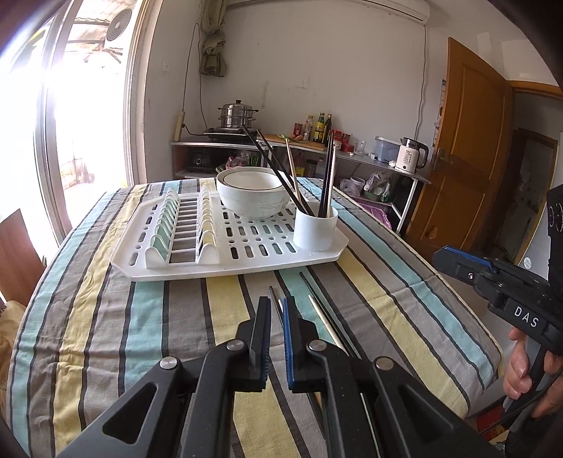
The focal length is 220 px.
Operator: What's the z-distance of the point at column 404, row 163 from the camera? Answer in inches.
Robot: 46.0 inches
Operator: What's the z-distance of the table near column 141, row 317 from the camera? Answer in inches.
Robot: 8.2 inches
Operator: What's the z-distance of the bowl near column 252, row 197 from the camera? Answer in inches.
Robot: 14.0 inches
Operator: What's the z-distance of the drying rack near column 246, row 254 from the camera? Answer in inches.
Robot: 12.8 inches
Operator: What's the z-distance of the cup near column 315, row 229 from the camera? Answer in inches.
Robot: 12.8 inches
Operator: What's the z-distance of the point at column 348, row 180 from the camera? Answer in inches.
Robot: 63.0 inches
